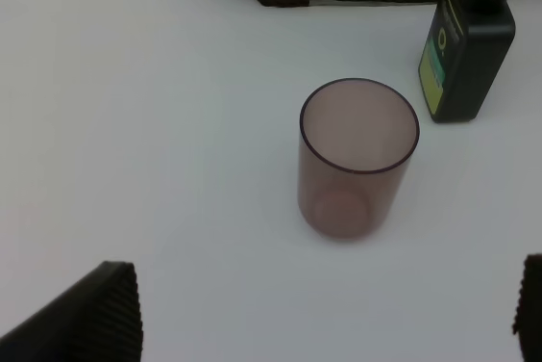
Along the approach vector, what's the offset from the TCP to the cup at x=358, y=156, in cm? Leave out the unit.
26.1
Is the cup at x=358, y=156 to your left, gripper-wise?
no
